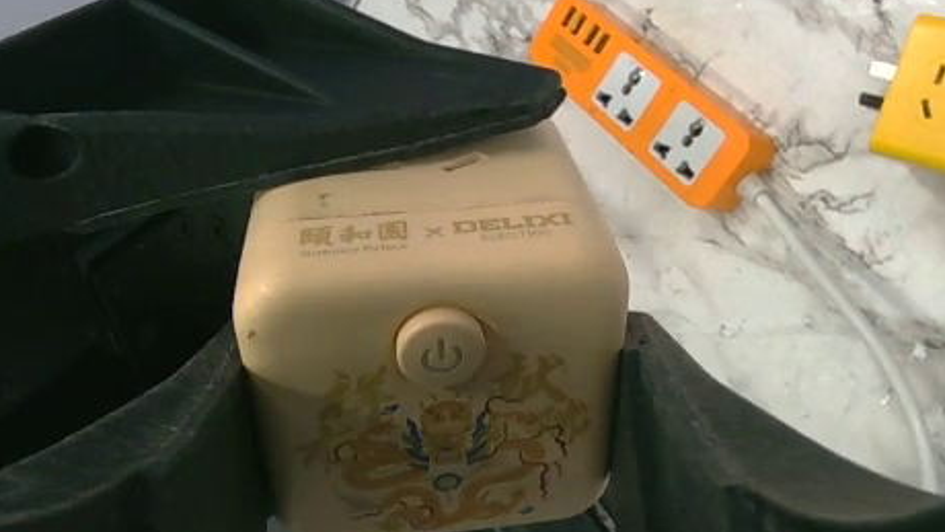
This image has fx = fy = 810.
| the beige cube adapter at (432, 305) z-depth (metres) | 0.11 |
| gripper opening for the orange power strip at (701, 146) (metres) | 0.05 |
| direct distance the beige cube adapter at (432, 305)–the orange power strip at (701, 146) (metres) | 0.34 |
